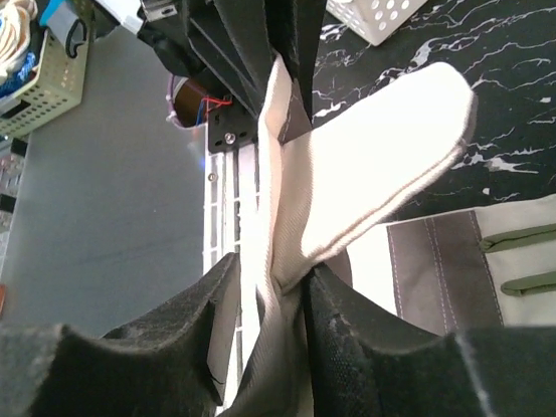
Question: Depth to the surface at (x=414, y=303), please. Give it in metres.
Answer: 0.317 metres.

Question: Depth to the surface at (x=313, y=149), please. Give it in metres.
Answer: 0.144 metres.

Question: Depth to the surface at (x=382, y=80), please. Give it in metres.
Answer: 0.406 metres.

